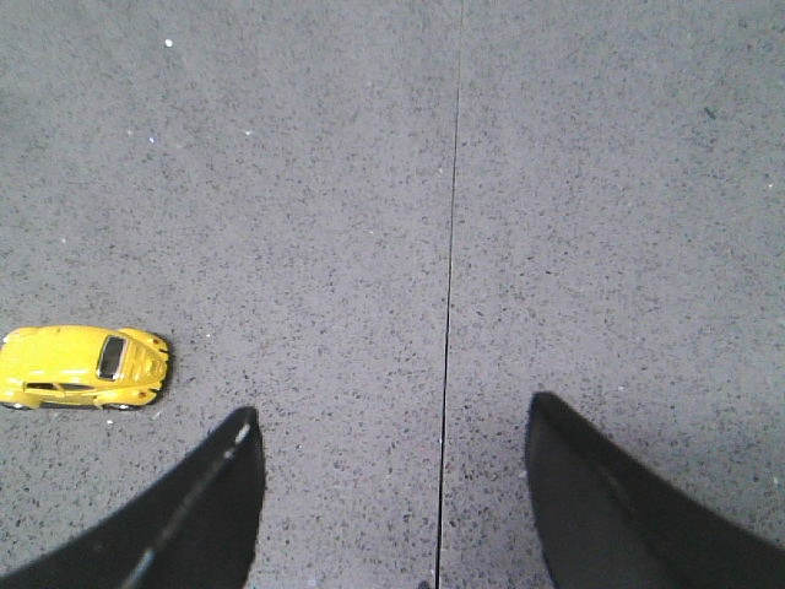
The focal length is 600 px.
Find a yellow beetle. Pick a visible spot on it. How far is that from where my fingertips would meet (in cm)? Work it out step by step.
Where the fingertips would meet: pixel (404, 446), depth ≈ 11.7 cm
Yellow beetle: pixel (61, 365), depth ≈ 33.8 cm
Forward = object depth − fingertip depth = 33.8 − 11.7 = 22.1 cm
Right of the fingertips ≈ -18.4 cm
Down from the fingertips ≈ 1.5 cm
Total distance = √(forward² + right² + down²) = √(22.1² + (-18.4)² + 1.5²) = 28.8 cm
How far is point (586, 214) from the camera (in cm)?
38.2
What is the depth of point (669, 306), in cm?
34.6
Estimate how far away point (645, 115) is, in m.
0.41
